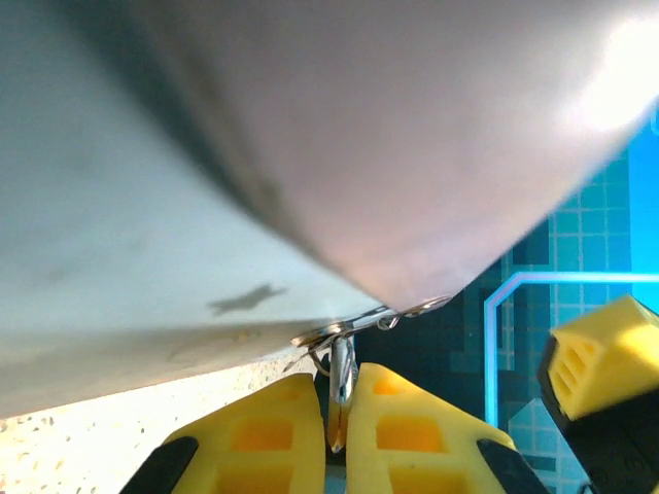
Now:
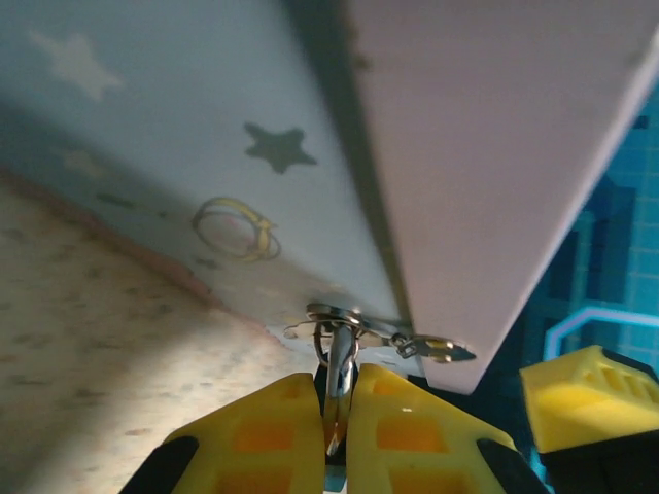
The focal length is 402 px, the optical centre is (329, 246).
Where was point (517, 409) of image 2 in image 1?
[465, 382]
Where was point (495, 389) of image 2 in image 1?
[443, 367]
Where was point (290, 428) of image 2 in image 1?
on the gripper
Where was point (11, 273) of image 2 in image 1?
out of view
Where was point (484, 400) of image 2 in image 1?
[433, 380]
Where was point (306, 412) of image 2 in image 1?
on the gripper
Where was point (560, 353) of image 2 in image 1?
[498, 321]
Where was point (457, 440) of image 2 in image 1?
on the gripper
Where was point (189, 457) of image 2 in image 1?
on the gripper
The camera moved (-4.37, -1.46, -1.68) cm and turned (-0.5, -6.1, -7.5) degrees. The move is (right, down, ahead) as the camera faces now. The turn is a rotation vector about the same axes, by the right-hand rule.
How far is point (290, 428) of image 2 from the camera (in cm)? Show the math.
Match in image 1: it moves with the camera, so can't triangulate
Estimated depth ≈ 6.8 cm
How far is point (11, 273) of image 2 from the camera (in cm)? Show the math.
Match in image 1: out of view, so can't triangulate
Estimated depth ≈ 6.5 cm
